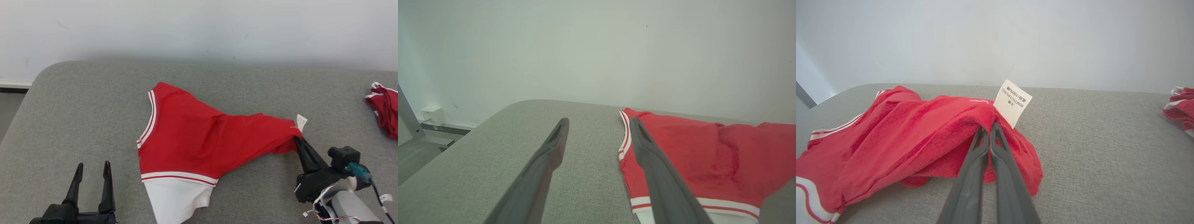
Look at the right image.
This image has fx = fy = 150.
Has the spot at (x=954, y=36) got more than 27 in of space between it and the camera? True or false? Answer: False
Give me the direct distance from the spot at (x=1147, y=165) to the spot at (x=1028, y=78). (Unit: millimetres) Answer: 398
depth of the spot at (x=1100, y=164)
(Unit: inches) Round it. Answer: 7
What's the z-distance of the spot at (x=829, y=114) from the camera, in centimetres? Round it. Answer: 35
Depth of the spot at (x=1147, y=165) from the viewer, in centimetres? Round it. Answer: 17
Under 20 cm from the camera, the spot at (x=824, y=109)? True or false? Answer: False
